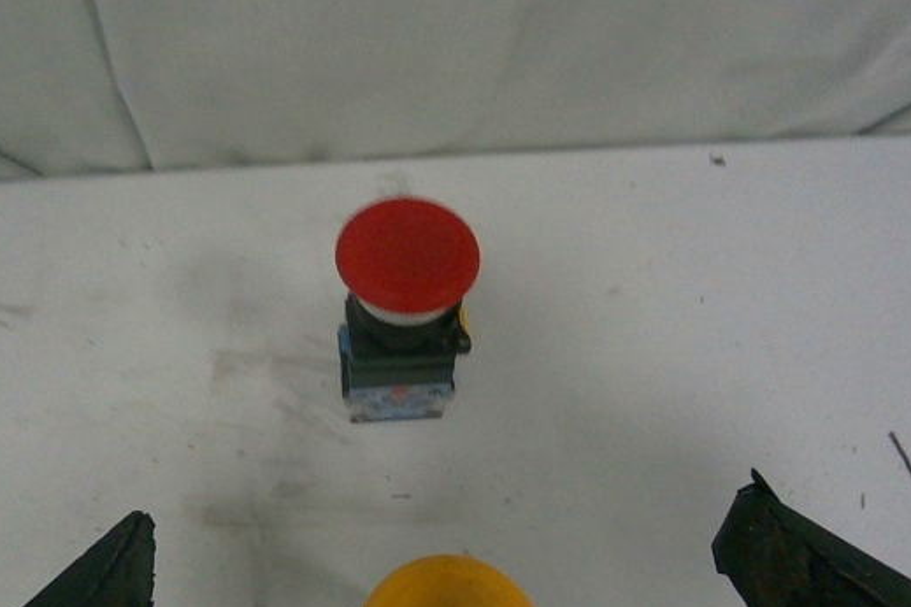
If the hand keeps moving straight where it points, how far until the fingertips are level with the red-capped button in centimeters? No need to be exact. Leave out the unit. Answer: 9
